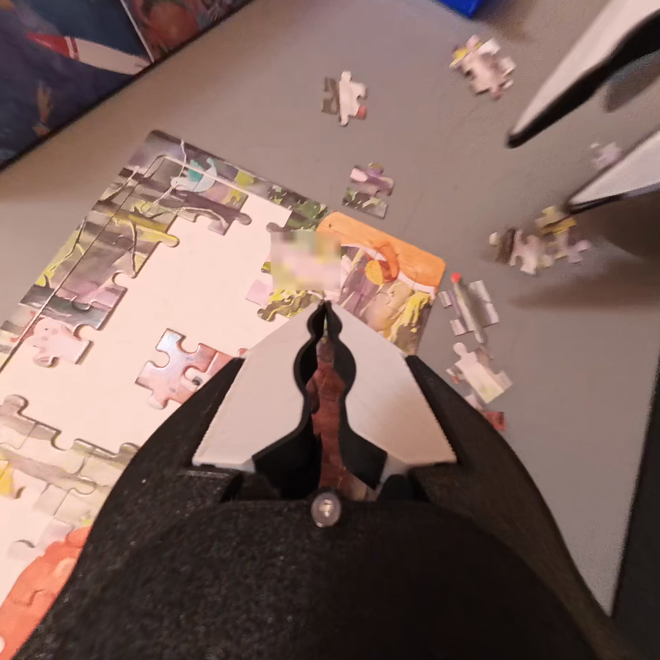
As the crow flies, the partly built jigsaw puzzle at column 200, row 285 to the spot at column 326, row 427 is 4 inches.
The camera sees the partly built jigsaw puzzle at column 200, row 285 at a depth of 7 inches.
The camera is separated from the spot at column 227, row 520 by 2 inches.
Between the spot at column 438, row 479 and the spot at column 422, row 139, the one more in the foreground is the spot at column 438, row 479.
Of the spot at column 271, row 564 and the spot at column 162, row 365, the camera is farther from the spot at column 162, row 365.
